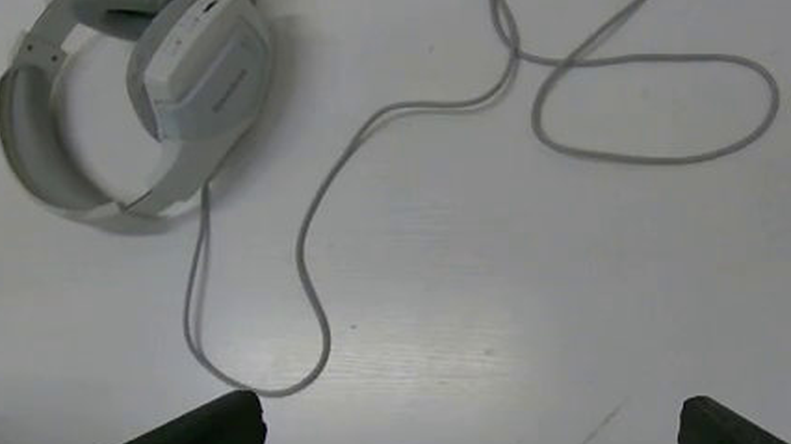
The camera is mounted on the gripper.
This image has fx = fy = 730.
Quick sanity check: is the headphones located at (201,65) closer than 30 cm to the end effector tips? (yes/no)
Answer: no
